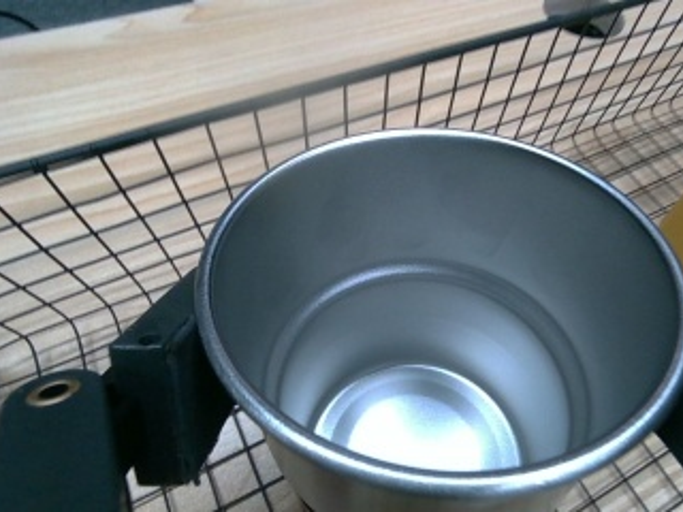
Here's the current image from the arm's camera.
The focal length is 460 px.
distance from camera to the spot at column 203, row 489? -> Approximately 0.145 m.
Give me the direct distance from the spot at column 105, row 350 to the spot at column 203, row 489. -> Approximately 0.059 m.
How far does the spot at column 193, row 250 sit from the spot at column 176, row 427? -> Approximately 0.125 m.
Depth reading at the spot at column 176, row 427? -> Approximately 0.069 m.
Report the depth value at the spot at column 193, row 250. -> Approximately 0.186 m.
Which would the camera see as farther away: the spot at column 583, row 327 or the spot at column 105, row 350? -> The spot at column 105, row 350.
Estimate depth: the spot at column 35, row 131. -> Approximately 0.218 m.
